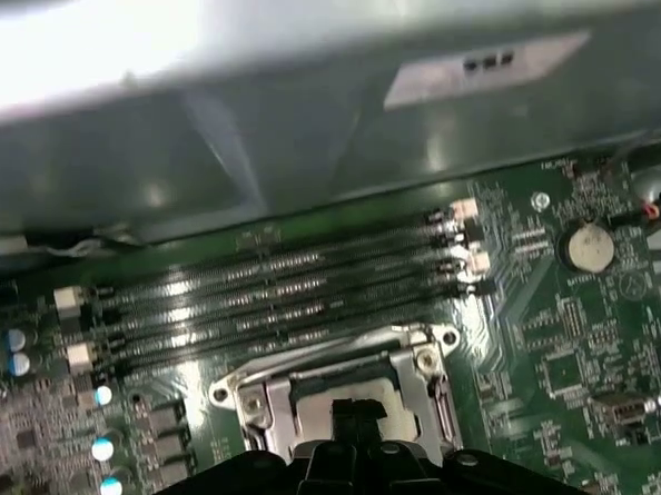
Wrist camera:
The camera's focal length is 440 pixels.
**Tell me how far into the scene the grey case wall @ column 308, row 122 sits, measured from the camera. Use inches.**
3.2

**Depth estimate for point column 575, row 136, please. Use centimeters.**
15.1

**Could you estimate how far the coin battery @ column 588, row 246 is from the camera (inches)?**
7.2

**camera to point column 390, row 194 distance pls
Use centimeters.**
17.3

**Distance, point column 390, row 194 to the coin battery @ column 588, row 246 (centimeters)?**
8.6

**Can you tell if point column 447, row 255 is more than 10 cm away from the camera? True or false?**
true

